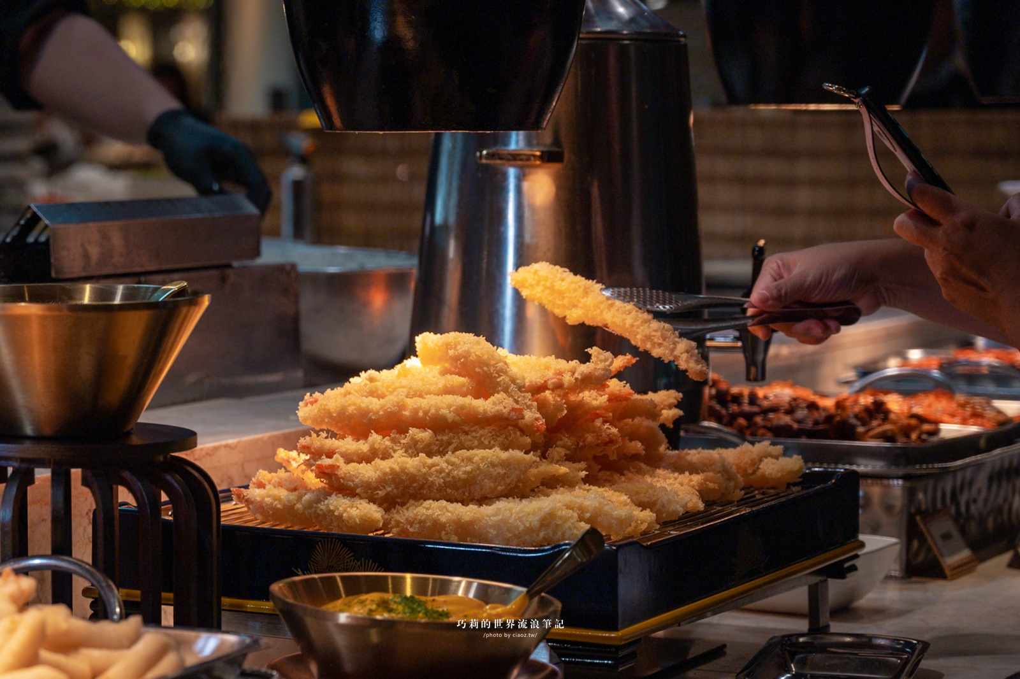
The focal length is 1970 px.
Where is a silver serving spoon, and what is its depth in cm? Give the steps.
Pixel: (562, 568)
Edge pixels: (510, 607), (601, 533)
Apparent span = sqrt((601 - 510)**2 + (607 - 533)**2) = 117 px
Actual span ~ 7.3 cm
Distance = focal length * actual span / apparent span = 1970 * 7.3 / 117 = 122.9 cm
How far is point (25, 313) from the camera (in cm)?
122.8
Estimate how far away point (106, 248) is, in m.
1.86
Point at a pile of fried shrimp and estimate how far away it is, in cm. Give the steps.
Pixel: (499, 451)
Edge pixels: (234, 492), (801, 463)
Apparent span = sqrt((801 - 234)**2 + (492 - 463)**2) = 568 px
Actual span ~ 40.9 cm
Distance = focal length * actual span / apparent span = 1970 * 40.9 / 568 = 141.9 cm
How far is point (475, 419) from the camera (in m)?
1.41
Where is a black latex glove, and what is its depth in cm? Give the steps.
Pixel: (207, 156)
Edge pixels: (152, 122), (271, 197)
Apparent span = sqrt((271 - 152)**2 + (197 - 122)**2) = 141 px
Actual span ~ 16.2 cm
Distance = focal length * actual span / apparent span = 1970 * 16.2 / 141 = 226.3 cm
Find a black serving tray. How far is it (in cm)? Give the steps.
Pixel: (588, 592)
Edge pixels: (123, 571), (853, 541)
Apparent span = sqrt((853 - 123)**2 + (571 - 541)**2) = 731 px
Actual span ~ 51.1 cm
Distance = focal length * actual span / apparent span = 1970 * 51.1 / 731 = 137.7 cm
